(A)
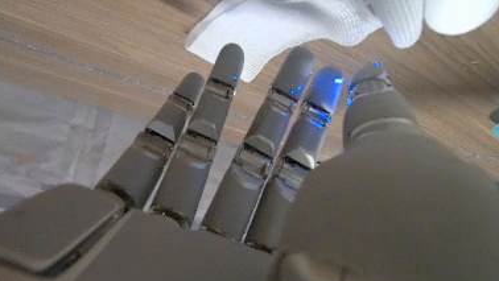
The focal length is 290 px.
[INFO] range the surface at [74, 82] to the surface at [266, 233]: 41.1 cm
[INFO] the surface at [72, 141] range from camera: 53.4 cm
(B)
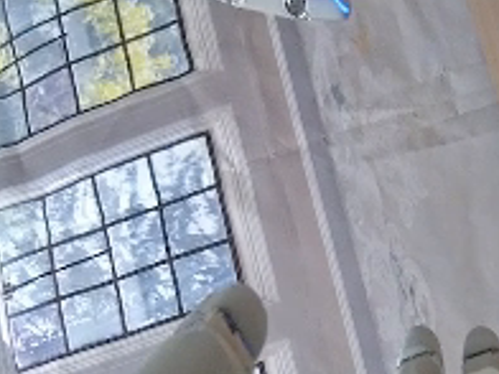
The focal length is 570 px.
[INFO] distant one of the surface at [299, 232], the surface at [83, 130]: the surface at [83, 130]
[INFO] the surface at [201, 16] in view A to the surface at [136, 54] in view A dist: 10.8 cm
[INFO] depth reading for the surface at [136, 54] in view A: 26.9 cm
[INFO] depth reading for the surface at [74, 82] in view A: 41.1 cm
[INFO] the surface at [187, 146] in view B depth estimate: 64.1 cm
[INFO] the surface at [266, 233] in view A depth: 11.0 cm
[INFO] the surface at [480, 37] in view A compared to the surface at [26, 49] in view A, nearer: the surface at [480, 37] in view A
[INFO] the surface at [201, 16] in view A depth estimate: 19.0 cm
